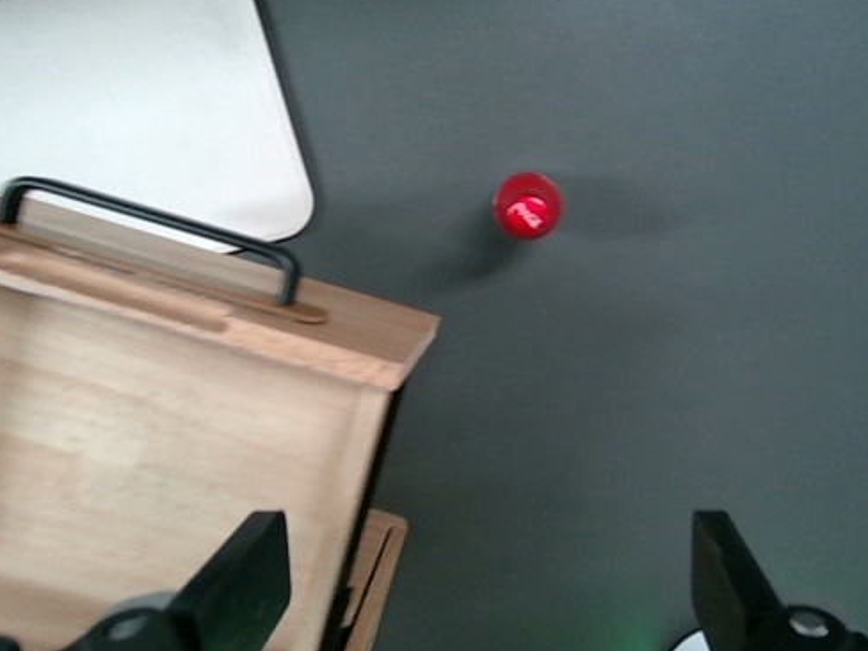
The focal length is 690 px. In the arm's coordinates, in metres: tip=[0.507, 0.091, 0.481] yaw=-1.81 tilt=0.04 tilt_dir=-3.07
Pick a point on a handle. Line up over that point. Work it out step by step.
Handle: pixel (16, 189)
Spot straight below the gripper: (511, 253)
Gap right in the image ≈ -0.257 m
Gap up in the image ≈ 0.075 m
Image right, in the arm's axes = (cos(yaw), sin(yaw)) = (cos(-1.81), sin(-1.81)) = (-0.237, -0.972)
Image up, in the arm's axes = (-sin(yaw), cos(yaw)) = (0.972, -0.237)
Move = gap right · image right + gap up · image up = -0.257 · (-0.237, -0.972) + 0.075 · (0.972, -0.237) = (0.134, 0.232) m
Target = tip + move = (0.507, 0.091) + (0.134, 0.232) = (0.641, 0.323) m
Distance to move = √(0.134² + 0.232²) = 0.268 m
Lined up before moving (within 0.02 m)? 0.268 ≥ 0.02, so no
